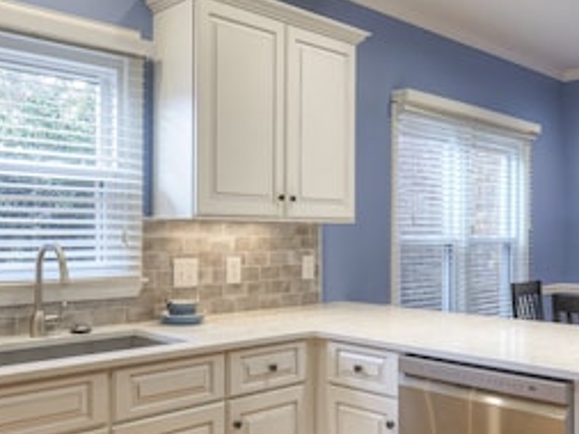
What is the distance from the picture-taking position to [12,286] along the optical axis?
2.40m

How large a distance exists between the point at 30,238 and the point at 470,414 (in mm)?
1728

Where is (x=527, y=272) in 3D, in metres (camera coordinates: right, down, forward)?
(1.93, 0.46, 5.21)

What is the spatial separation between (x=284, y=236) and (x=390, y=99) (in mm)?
1206

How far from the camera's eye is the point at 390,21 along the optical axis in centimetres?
404

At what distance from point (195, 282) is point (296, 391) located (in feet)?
2.41

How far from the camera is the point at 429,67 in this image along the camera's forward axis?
14.2ft

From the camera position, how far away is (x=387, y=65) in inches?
157

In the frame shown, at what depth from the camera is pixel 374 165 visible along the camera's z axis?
386 cm

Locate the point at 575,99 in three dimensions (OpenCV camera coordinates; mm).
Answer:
(2491, -1014, 5661)

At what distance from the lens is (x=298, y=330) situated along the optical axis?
2.64 metres

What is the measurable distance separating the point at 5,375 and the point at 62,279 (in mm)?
722

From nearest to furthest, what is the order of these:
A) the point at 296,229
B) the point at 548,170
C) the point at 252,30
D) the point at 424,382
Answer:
the point at 424,382, the point at 252,30, the point at 296,229, the point at 548,170

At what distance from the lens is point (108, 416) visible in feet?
6.68

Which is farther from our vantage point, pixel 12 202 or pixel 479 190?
pixel 479 190

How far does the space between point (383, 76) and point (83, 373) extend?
266 cm

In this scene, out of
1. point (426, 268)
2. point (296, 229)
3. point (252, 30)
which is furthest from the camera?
point (426, 268)

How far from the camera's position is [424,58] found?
4.29 m

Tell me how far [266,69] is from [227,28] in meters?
0.25

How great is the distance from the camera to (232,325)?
2731 millimetres

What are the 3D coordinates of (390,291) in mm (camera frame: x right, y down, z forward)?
(619, 462, 3952)

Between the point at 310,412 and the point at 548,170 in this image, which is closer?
the point at 310,412

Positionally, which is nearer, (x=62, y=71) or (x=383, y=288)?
(x=62, y=71)
